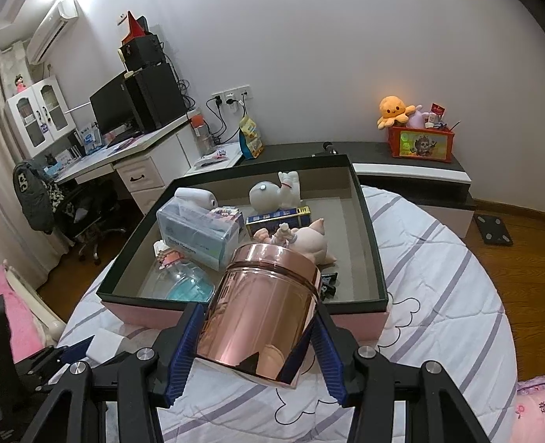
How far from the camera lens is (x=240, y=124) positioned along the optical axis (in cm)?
120.4

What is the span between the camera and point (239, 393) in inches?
6.26

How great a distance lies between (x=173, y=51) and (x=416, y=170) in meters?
1.49

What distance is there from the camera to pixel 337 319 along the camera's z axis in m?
0.15

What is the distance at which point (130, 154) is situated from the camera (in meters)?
1.04

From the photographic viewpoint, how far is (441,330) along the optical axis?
15.8 cm

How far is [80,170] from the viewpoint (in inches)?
48.66

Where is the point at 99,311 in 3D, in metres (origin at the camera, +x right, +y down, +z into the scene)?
(-0.235, 0.118, 0.251)

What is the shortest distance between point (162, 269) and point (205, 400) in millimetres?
173

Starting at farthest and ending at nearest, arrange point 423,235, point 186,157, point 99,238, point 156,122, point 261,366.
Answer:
point 99,238, point 186,157, point 156,122, point 423,235, point 261,366

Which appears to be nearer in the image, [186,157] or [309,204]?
[309,204]

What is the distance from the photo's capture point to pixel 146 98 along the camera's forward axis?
3.422ft

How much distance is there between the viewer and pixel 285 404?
0.480ft

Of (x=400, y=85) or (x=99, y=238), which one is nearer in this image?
(x=400, y=85)

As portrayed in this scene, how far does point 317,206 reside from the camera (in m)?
0.33

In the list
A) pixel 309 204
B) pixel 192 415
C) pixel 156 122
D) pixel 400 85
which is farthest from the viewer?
pixel 156 122

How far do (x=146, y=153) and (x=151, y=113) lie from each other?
0.26 m

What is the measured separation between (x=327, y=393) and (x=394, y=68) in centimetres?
134.5

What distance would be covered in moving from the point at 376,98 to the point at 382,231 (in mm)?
1128

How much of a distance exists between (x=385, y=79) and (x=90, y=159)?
6.439ft

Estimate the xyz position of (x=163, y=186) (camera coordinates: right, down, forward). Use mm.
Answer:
(-560, -190, 1156)

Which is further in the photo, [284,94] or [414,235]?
[284,94]

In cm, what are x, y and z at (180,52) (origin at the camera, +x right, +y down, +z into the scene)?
(-52.5, -105.3, 113.2)
